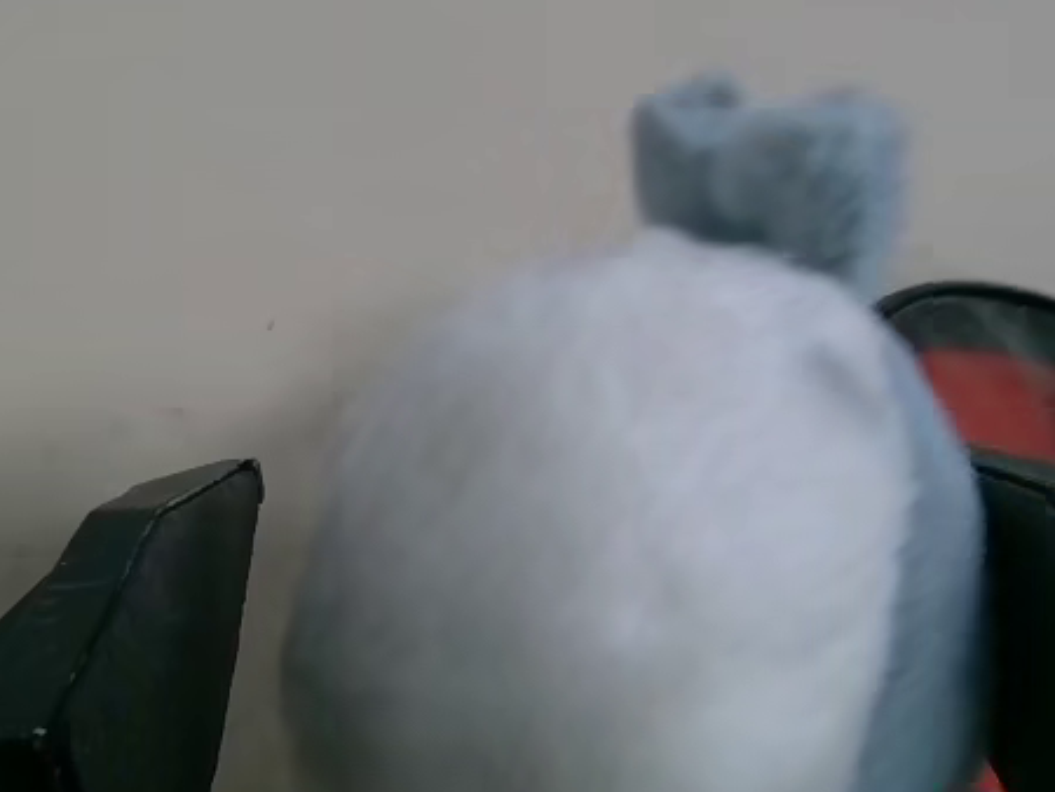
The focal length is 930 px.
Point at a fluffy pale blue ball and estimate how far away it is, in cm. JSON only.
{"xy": [671, 514], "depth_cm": 6.5}
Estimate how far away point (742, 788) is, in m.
0.064
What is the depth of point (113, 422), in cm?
14.1
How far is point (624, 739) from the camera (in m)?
0.063
